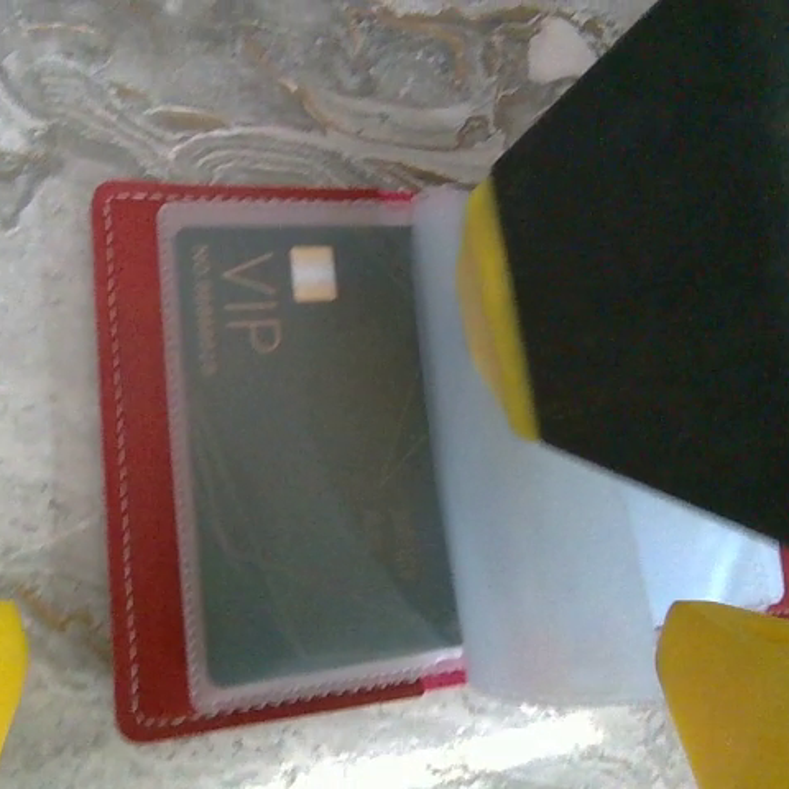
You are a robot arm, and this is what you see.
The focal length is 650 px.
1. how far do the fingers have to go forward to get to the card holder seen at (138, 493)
Approximately 30 mm.
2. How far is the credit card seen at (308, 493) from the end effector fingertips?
Approximately 35 mm.
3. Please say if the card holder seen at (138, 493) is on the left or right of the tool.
Left.
